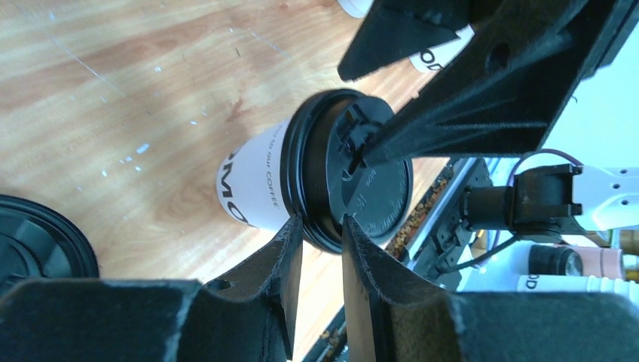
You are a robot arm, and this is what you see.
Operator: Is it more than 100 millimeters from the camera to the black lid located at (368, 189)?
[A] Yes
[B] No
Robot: A
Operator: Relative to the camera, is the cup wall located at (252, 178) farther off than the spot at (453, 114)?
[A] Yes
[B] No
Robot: A
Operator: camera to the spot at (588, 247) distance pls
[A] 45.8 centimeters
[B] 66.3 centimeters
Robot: B
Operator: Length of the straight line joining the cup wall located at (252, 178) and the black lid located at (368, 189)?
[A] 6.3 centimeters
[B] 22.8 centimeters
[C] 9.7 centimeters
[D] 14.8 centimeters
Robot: A
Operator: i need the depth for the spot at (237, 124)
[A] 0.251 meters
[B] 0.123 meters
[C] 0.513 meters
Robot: A
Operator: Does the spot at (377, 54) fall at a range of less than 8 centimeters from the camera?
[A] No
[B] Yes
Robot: A
